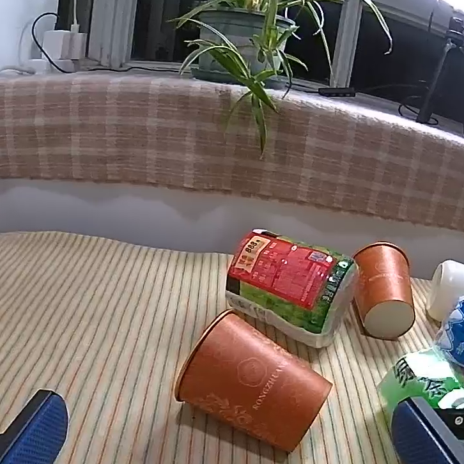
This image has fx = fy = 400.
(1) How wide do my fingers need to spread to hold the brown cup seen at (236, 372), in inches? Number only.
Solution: 2.2
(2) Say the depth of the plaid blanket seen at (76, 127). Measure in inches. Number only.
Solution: 16.9
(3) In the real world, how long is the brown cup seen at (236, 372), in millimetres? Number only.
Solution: 82
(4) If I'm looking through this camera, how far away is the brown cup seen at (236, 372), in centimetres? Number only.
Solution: 22.7
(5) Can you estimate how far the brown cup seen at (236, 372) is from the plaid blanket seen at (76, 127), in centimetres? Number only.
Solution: 36.8
